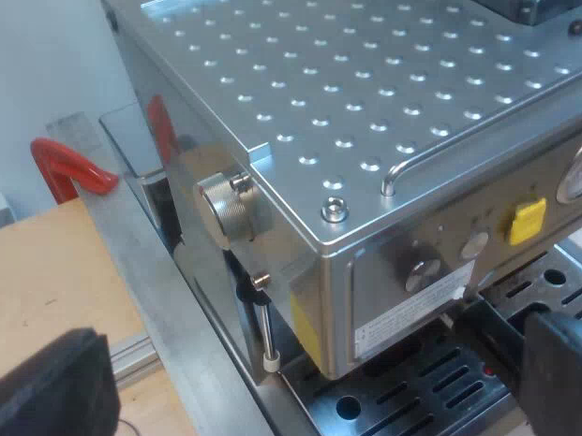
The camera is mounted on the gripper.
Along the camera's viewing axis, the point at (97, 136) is 0.707 meters out.
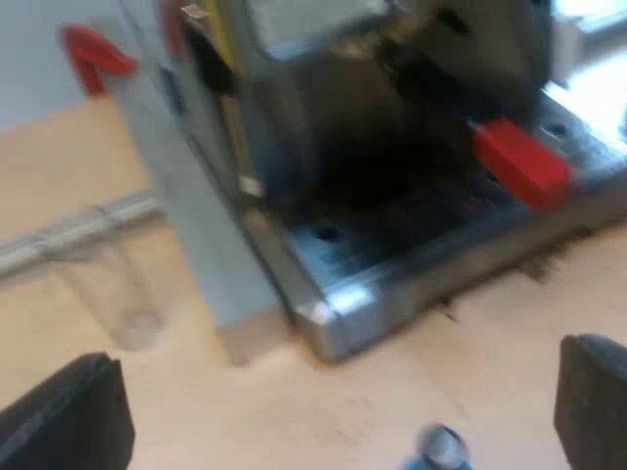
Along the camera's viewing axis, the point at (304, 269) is 0.439 meters out.
